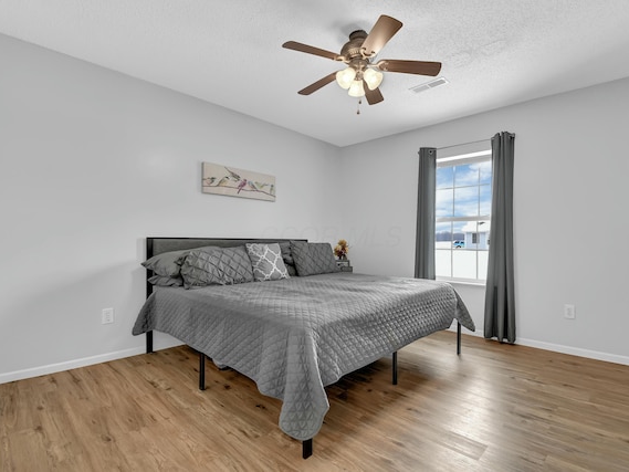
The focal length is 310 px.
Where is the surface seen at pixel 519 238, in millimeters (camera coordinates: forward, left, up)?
(3108, -2141, -23)

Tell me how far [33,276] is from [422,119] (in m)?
3.96

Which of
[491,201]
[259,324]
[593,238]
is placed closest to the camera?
[259,324]

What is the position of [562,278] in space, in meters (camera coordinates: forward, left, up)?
(2.85, -2.40, -0.41)

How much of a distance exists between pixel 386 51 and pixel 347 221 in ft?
8.95

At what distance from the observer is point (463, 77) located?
263cm

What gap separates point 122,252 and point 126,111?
4.12 feet

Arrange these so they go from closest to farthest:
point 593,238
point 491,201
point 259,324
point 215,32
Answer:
point 259,324 → point 215,32 → point 593,238 → point 491,201

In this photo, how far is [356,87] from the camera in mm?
2174

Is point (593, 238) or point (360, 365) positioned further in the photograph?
point (593, 238)

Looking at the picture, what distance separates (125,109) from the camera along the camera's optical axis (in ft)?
9.27

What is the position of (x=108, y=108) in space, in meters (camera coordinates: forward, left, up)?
(2.74, 1.75, 1.09)

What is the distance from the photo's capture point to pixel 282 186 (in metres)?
4.07

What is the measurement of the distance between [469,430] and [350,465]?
0.72 m

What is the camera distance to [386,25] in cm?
163

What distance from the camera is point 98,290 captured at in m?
2.68

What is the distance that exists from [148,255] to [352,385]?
6.99ft

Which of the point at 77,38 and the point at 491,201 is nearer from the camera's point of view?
the point at 77,38

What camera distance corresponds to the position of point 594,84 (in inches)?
106

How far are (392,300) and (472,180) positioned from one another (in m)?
2.35

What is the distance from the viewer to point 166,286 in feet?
8.86

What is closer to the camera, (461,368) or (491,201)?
(461,368)

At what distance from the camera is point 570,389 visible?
2087 millimetres
